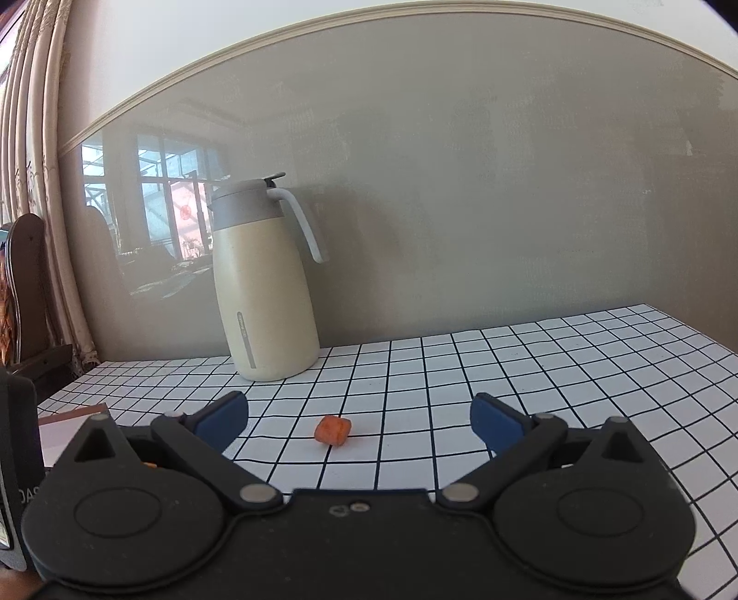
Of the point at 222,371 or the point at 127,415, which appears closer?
the point at 127,415

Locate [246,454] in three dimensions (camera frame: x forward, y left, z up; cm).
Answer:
(30.2, 11.1, -13.6)

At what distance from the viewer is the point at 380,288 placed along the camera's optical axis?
0.541 metres

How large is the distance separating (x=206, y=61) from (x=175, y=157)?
20.0 centimetres

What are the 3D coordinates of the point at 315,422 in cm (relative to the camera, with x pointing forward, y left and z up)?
(34.8, 4.7, -11.4)

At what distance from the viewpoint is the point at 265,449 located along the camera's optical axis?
308 mm

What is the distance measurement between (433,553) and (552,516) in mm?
22

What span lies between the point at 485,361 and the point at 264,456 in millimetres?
281

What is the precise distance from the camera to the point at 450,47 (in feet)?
1.374

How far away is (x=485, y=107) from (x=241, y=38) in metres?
0.454

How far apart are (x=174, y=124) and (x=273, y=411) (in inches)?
21.52

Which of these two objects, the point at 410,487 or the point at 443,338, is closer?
the point at 410,487

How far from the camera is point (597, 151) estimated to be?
16.88 inches

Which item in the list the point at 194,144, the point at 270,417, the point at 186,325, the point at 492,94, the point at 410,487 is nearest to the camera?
the point at 410,487

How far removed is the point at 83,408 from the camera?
1.053 feet

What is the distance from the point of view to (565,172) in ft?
1.475

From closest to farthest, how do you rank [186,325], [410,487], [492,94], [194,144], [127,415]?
[410,487] → [127,415] → [492,94] → [194,144] → [186,325]

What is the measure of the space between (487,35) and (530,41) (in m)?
0.078

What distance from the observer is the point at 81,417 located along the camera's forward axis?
1.043ft

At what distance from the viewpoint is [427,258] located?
20.45 inches

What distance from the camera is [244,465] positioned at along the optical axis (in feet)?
0.932

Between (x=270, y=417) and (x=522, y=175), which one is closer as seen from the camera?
(x=270, y=417)

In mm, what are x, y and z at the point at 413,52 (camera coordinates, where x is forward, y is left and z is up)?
(430, -85, 416)
